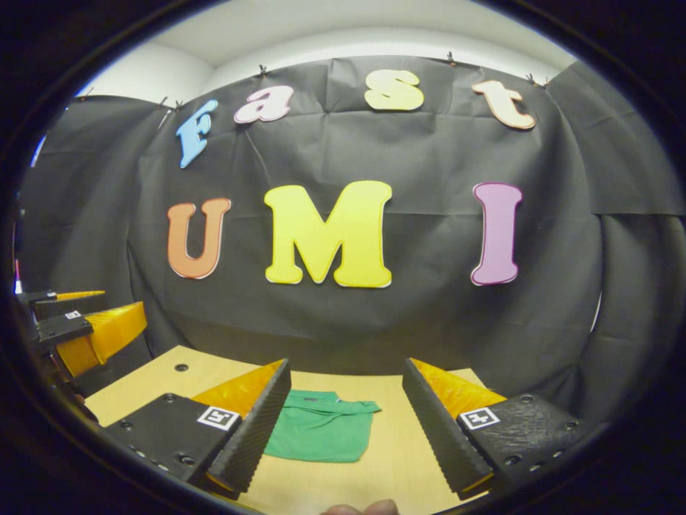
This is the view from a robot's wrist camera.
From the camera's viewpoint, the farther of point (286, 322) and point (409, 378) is point (286, 322).
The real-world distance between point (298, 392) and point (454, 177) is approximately 32 in.
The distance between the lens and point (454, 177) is 21 in.
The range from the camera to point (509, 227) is 19 in.
